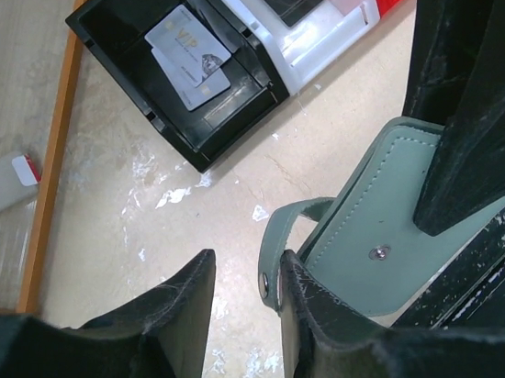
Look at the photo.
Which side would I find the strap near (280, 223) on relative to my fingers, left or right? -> right
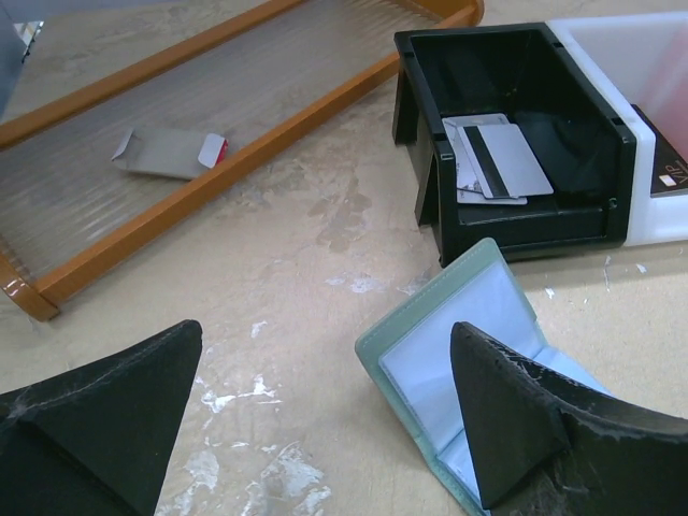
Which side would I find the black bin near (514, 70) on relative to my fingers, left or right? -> right
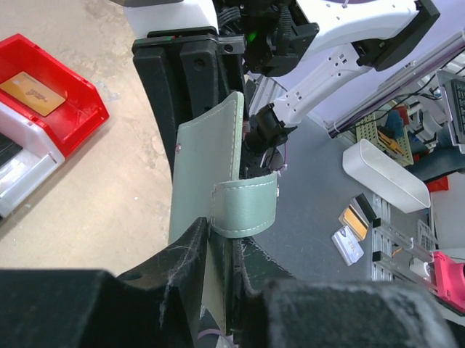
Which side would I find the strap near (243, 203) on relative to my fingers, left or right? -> right
